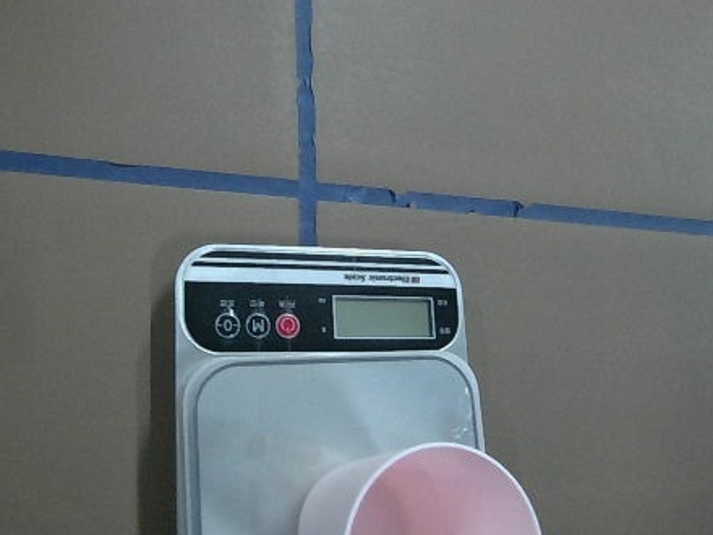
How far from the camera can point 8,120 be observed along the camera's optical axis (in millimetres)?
354

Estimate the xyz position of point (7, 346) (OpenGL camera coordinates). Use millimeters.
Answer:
(-159, -36, -335)

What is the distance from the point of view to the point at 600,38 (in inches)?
19.43

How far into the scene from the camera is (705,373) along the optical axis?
0.471 meters

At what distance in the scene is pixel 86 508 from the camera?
1.091ft

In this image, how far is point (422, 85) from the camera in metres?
0.439

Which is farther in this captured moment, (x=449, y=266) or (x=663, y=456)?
(x=663, y=456)

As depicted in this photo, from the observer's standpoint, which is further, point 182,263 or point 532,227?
point 532,227

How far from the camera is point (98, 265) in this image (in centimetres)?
35.6

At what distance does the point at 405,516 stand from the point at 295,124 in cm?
20.8

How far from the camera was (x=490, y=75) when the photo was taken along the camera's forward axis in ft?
1.500

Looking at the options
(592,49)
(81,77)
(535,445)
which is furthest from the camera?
(592,49)

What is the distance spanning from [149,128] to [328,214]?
102mm

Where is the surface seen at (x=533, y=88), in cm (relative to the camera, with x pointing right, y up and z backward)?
(10.8, 10.9, -46.7)

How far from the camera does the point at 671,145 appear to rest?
1.634 ft

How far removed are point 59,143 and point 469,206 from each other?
0.733 feet

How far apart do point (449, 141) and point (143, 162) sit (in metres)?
0.174

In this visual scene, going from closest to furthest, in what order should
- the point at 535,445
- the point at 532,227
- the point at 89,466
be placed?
the point at 89,466, the point at 535,445, the point at 532,227

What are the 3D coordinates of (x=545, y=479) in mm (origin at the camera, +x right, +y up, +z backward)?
(102, -115, -417)

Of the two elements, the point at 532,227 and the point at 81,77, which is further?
the point at 532,227

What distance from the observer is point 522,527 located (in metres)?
0.300

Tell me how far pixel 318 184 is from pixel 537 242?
0.135 meters

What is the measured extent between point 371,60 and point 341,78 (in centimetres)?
2.3
